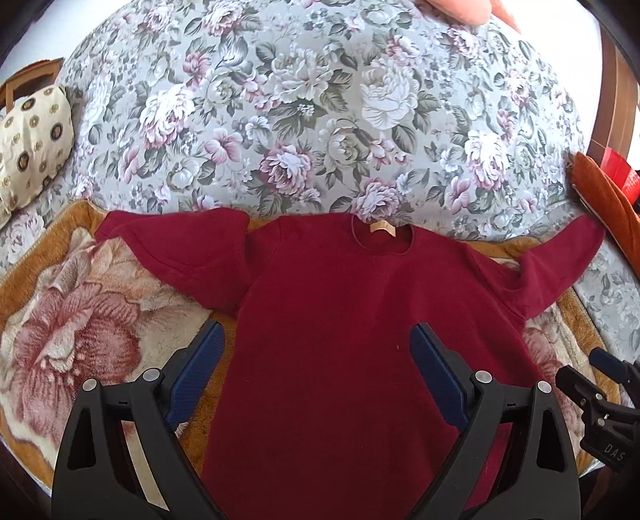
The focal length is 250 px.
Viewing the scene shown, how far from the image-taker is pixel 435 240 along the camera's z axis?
1.240 feet

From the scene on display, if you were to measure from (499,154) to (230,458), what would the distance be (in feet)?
1.98

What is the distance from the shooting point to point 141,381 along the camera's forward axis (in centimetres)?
6.1

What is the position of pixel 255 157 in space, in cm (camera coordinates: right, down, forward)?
(-9.4, -16.2, 35.0)

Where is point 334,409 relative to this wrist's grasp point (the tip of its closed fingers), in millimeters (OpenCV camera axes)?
(14, 80, 37)

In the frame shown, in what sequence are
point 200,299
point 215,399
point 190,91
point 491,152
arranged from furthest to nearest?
point 491,152 > point 190,91 > point 200,299 > point 215,399

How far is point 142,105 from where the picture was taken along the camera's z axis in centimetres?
30.5

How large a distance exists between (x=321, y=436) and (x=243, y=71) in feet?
1.63

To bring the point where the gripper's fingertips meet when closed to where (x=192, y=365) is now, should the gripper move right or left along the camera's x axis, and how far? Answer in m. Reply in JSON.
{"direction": "left", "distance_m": 0.045}

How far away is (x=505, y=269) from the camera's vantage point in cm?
32.4

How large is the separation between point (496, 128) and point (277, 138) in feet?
1.40

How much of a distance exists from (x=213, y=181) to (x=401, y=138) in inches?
12.44

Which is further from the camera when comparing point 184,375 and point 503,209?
point 503,209

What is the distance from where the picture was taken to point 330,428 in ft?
0.51

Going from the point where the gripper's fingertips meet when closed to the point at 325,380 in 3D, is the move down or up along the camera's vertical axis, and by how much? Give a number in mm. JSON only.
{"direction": "down", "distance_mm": 63}

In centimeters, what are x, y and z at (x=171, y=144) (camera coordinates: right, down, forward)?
(-24.7, -20.0, 33.3)

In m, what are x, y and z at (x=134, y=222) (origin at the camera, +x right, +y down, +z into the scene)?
(-0.286, -0.062, 0.307)

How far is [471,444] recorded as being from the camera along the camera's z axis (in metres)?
0.04

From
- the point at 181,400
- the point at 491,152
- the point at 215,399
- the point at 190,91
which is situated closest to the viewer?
the point at 181,400

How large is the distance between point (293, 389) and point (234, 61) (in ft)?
1.56

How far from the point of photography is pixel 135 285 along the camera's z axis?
0.25 m

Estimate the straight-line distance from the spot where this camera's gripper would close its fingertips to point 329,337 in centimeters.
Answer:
9.6

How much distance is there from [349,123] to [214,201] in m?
0.26

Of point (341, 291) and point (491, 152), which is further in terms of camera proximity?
point (491, 152)

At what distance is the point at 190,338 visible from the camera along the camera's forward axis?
0.21 m

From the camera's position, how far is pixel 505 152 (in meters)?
0.35

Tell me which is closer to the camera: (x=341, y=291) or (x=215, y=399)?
(x=215, y=399)
